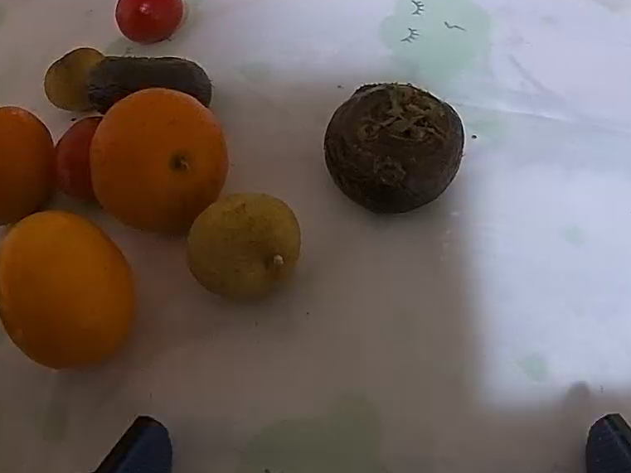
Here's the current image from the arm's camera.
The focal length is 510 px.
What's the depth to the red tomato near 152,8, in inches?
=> 6.9 inches.
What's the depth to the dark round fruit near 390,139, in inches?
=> 5.1 inches.
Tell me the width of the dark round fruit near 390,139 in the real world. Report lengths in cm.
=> 3.7 centimetres.
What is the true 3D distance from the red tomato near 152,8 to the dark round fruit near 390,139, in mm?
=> 130 millimetres.
